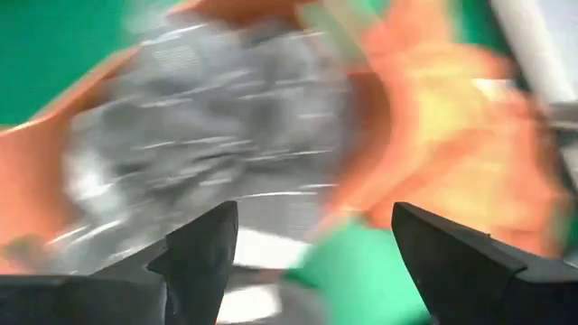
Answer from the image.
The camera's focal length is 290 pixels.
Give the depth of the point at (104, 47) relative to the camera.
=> 278 millimeters
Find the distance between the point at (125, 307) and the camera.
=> 46 millimeters
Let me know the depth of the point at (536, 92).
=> 307 millimeters
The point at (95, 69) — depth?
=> 278 millimeters
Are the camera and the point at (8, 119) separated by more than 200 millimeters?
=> yes
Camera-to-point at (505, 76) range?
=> 308 millimeters
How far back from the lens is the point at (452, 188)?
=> 281 millimeters
